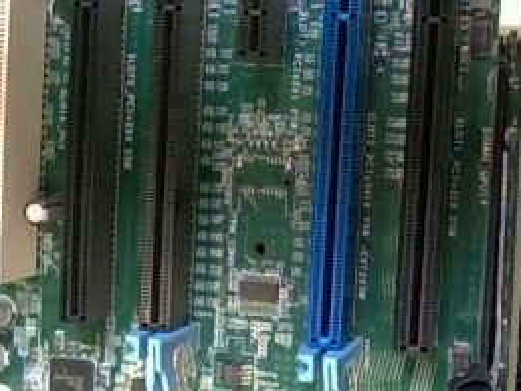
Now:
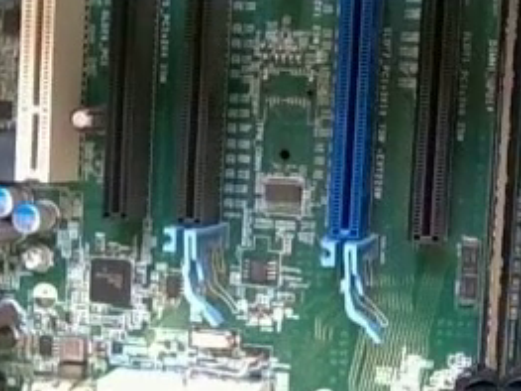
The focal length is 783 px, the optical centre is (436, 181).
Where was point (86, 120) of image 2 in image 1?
[41, 214]
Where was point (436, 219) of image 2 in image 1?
[425, 325]
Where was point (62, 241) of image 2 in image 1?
[18, 338]
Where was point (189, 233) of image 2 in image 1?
[153, 341]
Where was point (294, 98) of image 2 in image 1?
[270, 187]
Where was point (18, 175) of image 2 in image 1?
out of view
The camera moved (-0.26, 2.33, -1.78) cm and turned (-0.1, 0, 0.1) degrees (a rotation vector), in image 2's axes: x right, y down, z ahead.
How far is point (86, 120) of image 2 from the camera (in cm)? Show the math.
In image 1: (41, 214)
Lens distortion: small
Without the rotation = (41, 214) rotated by (0.1, 0, -0.1) degrees = (41, 213)
Shift in y = 213 - 120 = 93 px
Pixels from centre = 213 - 181 = 32 px
Depth = (focal length · move down - pixels from centre · move ahead) / shift = (783 · 2.33 - 32 · (-1.78)) / 93 = (1824.39 - (-56.96)) / 93 = 1881.35 / 93 = 20.2 cm
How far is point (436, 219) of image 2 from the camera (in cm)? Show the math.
In image 1: (425, 325)
Lens distortion: small
Without the rotation = (425, 325) rotated by (0.1, 0, -0.1) degrees = (425, 324)
Shift in y = 324 - 219 = 105 px
Pixels from centre = 324 - 181 = 143 px
Depth = (focal length · move down - pixels from centre · move ahead) / shift = (783 · 2.33 - 143 · (-1.78)) / 105 = (1824.39 - (-254.54)) / 105 = 2078.93 / 105 = 19.8 cm
